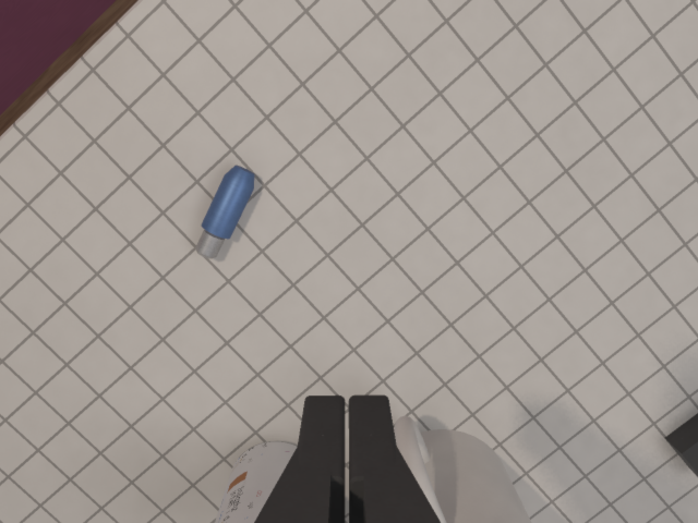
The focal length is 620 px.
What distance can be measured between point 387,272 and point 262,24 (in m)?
0.142

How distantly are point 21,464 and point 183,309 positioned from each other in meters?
0.133

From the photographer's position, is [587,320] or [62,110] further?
[587,320]

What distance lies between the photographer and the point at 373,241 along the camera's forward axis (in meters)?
0.334

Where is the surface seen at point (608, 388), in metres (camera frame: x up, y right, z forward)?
(-0.072, 0.147, 0.353)

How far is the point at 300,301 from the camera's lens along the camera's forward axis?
34.0 cm

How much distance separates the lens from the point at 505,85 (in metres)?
0.318

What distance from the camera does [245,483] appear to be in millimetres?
314

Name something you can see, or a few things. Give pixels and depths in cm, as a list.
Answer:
- plug [225, 210]: 31.3 cm

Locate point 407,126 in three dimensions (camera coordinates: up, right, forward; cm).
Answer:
(6.9, 3.0, 32.2)

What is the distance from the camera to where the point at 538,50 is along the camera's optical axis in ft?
1.033

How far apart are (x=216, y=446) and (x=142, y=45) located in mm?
220

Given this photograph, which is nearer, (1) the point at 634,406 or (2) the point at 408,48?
(2) the point at 408,48

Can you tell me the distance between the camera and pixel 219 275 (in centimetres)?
33.6

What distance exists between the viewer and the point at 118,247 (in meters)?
0.332

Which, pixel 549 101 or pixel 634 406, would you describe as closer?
pixel 549 101

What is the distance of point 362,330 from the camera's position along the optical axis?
344mm

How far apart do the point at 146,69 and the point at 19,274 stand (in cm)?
12.9
